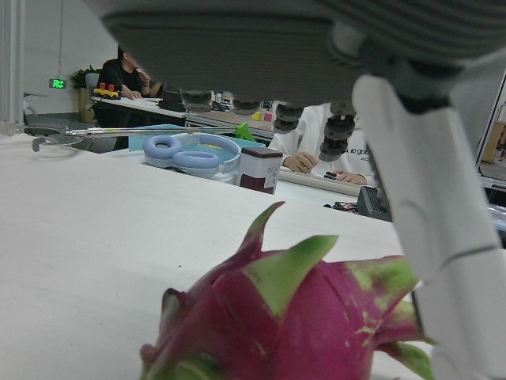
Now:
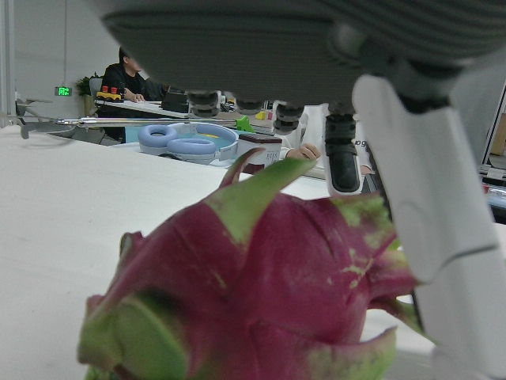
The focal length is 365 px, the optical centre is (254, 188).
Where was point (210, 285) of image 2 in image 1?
[253, 352]
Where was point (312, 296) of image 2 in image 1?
[334, 358]
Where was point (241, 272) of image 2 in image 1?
[277, 341]
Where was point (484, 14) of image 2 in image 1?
on the gripper
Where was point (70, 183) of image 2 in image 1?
[85, 202]
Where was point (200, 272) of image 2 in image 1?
[244, 340]
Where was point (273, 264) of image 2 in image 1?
[303, 331]
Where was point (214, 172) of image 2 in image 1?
[219, 187]
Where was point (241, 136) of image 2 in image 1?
[244, 150]
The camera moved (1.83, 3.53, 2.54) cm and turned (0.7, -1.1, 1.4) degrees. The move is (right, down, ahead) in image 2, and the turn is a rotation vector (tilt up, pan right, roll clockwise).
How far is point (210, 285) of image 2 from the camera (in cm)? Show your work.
Match in image 1: (253, 352)
Lens distortion: small
Without the rotation = (253, 352) rotated by (-0.7, 1.1, -1.4) degrees = (264, 357)
Parallax in y = 357 − 285 = 72 px
Pixels from centre = 357 − 188 = 169 px
Depth = (focal length × move down − pixels from centre × move ahead) / parallax = (365 × 3.53 − 169 × 2.54) / 72 = (1288.45 − 429.26) / 72 = 859.19 / 72 = 11.9 cm
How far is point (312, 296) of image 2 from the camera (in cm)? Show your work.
Match in image 1: (334, 358)
Lens distortion: small
Without the rotation = (334, 358) rotated by (-0.7, 1.1, -1.4) degrees = (346, 362)
Parallax in y = 362 − 296 = 66 px
Pixels from centre = 362 − 188 = 174 px
Depth = (focal length × move down − pixels from centre × move ahead) / parallax = (365 × 3.53 − 174 × 2.54) / 66 = (1288.45 − 441.96) / 66 = 846.49 / 66 = 12.8 cm
